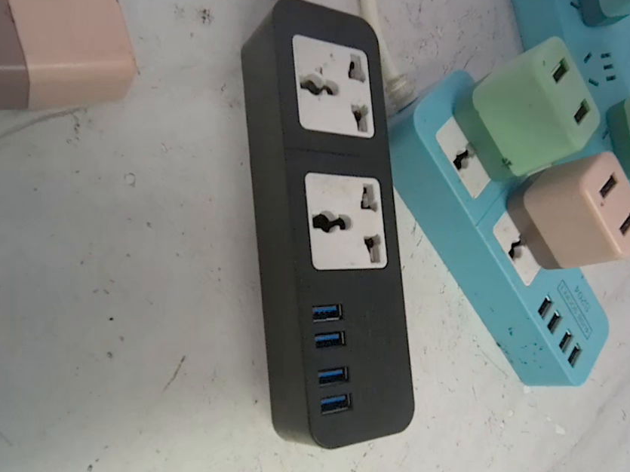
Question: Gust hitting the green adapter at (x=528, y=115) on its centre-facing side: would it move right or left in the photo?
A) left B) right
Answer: B)

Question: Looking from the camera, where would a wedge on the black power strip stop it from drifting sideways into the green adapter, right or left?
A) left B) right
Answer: B)

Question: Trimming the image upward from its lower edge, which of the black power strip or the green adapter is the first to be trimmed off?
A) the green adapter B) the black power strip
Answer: B)

